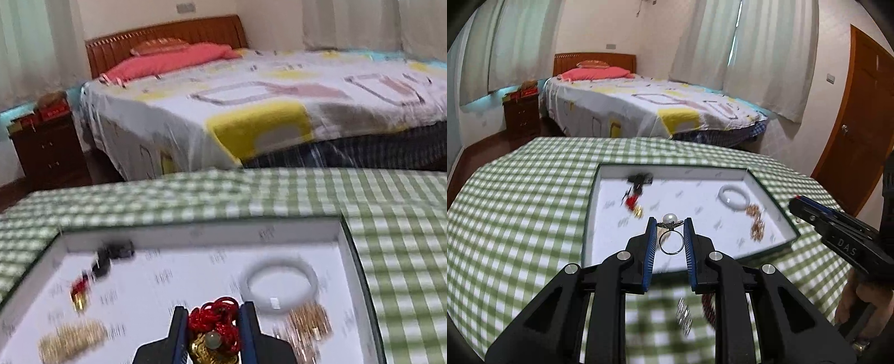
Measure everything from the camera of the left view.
- Which is the more distant of the gold pendant at [212, 339] and the point at [31, 317]?
[A] the gold pendant at [212, 339] [B] the point at [31, 317]
- [B] the point at [31, 317]
- Estimate depth: the point at [79, 130].
[A] 2.33 metres [B] 3.93 metres [C] 1.38 metres
- [A] 2.33 metres
- How far away from the viewer does the point at [204, 194] sit?
[A] 0.08 metres [B] 0.49 metres [C] 0.26 metres [D] 0.14 metres
- [B] 0.49 metres
